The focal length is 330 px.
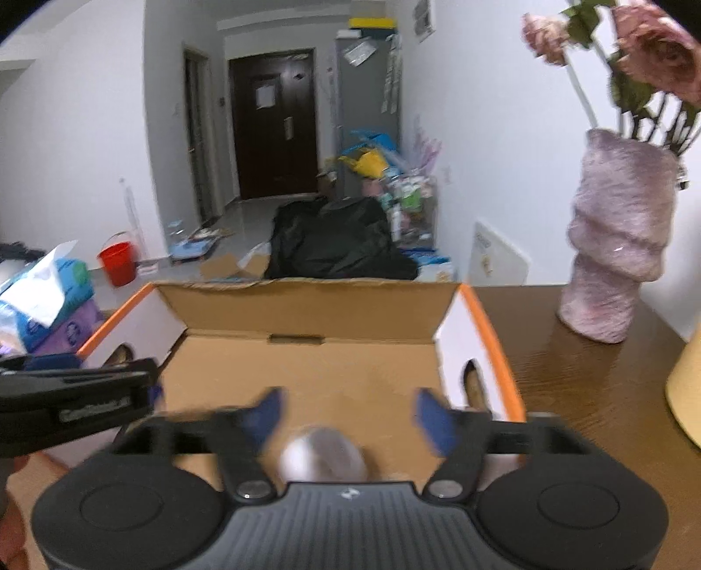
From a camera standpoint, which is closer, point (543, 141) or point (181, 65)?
point (543, 141)

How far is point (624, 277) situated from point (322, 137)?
4.377m

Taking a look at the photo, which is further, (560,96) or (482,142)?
(482,142)

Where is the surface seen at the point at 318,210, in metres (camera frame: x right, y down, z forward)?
(-0.141, -0.454, 1.340)

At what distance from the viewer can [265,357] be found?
1.036 feet

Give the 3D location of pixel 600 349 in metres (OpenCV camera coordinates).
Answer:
(0.295, 0.038, 0.304)

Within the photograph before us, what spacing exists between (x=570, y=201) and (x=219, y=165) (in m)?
3.895

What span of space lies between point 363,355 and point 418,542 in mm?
271

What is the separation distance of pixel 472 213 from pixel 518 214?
381mm

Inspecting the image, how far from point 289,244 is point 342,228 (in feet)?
0.753

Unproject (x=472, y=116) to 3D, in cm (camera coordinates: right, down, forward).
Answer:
(51.1, -84.5, 112.2)

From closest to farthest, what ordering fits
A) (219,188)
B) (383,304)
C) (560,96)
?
(383,304) → (560,96) → (219,188)

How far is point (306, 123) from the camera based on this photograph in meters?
3.767

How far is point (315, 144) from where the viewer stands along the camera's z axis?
3.934 m

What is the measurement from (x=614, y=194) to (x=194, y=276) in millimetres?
2471

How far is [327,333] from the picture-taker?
0.330m

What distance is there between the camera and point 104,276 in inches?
93.20

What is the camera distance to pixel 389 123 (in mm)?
2385

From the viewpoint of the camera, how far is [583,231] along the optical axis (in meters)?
0.286

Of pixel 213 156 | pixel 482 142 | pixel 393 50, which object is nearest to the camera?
pixel 482 142

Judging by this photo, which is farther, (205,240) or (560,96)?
(205,240)

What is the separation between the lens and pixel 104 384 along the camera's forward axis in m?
0.097

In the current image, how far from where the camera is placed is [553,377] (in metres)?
0.276
